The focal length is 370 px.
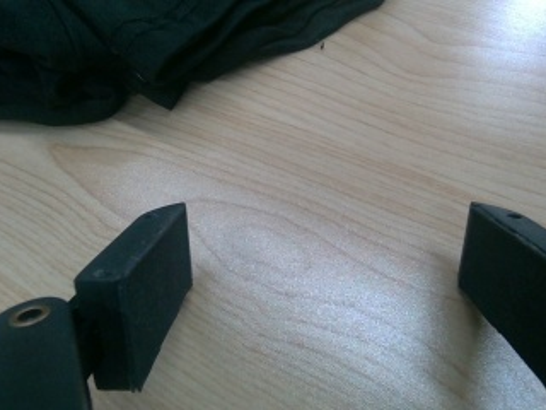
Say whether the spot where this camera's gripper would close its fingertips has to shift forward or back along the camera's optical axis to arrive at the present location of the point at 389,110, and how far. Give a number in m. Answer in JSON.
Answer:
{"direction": "forward", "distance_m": 0.026}

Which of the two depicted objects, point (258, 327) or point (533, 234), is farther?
point (258, 327)

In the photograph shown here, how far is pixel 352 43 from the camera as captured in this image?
0.524 ft

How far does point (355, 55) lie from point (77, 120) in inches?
4.42

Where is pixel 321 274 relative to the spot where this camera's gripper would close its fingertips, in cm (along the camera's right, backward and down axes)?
(-0.1, 0.6, 1.3)

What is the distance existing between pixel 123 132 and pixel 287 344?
95mm

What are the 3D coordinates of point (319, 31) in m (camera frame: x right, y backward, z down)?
(0.021, -0.160, -0.075)

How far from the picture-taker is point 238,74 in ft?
0.499

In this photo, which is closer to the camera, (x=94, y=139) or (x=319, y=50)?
(x=94, y=139)

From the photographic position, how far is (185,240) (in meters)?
0.090

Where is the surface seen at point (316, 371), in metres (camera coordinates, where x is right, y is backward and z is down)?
(0.011, -0.092, 0.042)

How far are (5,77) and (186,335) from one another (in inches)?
4.48

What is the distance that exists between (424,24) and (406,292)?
128mm

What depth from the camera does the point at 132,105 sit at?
14.5cm

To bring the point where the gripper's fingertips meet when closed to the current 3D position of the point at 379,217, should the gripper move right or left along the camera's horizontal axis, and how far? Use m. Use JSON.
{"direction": "right", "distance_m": 0.018}

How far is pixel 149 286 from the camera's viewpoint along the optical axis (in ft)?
0.233

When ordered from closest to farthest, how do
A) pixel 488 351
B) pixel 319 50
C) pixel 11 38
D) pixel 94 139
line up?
1. pixel 488 351
2. pixel 11 38
3. pixel 94 139
4. pixel 319 50

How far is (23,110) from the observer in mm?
137

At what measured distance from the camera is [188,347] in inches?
3.82

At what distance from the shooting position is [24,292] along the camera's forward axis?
0.107m

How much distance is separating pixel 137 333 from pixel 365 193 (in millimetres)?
80

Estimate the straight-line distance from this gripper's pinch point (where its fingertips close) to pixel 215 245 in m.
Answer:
0.032

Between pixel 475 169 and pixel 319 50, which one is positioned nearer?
pixel 475 169

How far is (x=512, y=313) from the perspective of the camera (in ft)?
0.231

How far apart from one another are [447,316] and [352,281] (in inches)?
1.06

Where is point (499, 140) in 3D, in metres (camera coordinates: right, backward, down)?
(0.080, -0.127, -0.023)

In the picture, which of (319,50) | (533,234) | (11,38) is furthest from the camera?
(319,50)
